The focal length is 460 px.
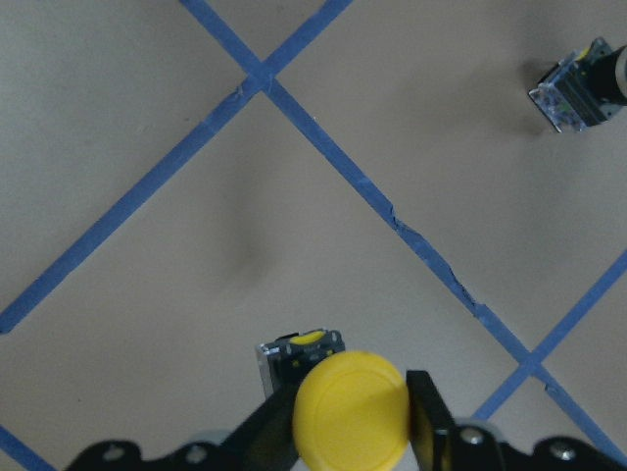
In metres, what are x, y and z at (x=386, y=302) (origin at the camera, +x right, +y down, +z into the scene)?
(0.042, 0.040, 0.270)

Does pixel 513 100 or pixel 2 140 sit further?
pixel 513 100

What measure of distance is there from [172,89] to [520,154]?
20.4cm

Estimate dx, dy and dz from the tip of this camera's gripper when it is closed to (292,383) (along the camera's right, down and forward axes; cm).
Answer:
(-2.1, -0.1, 1.6)

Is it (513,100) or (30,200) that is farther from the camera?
(513,100)

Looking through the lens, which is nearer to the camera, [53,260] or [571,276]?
[53,260]

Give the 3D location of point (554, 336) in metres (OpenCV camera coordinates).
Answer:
(0.151, 0.063, 0.287)

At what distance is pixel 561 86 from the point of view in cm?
24.7

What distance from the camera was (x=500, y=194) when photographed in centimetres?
27.4

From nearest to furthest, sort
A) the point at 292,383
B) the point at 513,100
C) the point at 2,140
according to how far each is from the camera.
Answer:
the point at 292,383, the point at 2,140, the point at 513,100

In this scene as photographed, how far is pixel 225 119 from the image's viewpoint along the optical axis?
24.9 centimetres

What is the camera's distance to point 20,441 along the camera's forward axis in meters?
0.249

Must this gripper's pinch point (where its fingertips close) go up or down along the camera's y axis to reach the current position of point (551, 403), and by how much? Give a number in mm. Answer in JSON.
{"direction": "down", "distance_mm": 50}

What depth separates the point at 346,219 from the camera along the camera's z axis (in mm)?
263

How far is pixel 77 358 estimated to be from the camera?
24.9cm

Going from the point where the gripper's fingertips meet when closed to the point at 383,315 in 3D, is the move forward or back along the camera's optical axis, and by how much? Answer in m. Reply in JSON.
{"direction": "forward", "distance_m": 0.111}

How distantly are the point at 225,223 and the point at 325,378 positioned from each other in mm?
136

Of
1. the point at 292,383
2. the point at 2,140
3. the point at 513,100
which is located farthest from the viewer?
the point at 513,100

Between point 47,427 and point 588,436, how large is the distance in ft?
1.085

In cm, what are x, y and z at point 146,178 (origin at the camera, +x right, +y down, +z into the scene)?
(-9.1, -3.1, 24.6)

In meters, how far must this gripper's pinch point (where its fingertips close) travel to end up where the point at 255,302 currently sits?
0.112

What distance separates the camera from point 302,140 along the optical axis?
25.6 cm

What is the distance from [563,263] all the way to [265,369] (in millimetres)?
205

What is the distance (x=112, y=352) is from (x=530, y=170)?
265mm

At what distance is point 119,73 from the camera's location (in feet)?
0.786

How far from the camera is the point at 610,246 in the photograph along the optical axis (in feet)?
0.943

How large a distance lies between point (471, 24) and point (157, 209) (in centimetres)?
20.8
